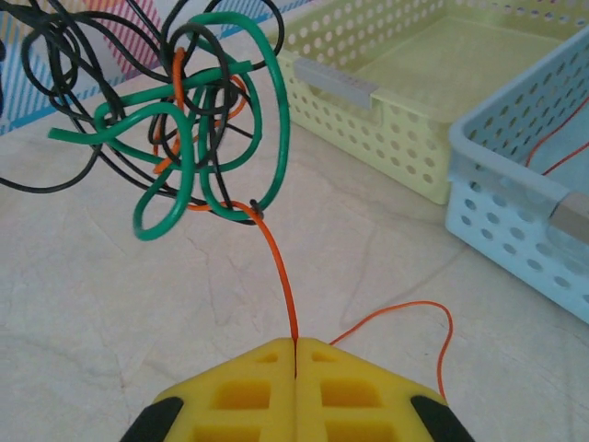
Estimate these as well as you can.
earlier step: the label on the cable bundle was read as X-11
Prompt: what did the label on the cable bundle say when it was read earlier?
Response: it said X-11

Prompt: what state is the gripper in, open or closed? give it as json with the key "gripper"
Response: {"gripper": "closed"}

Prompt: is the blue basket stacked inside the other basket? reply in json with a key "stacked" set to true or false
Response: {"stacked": false}

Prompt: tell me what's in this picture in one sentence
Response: a yellow gripper pinches an orange wire that runs up to a tangle of black, green and orange cables, with a pale yellow-green basket and a light blue basket off to the right on a pale surface.

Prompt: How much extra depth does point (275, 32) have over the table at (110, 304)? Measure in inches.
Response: 2.3

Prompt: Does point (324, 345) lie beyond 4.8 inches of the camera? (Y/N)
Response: N

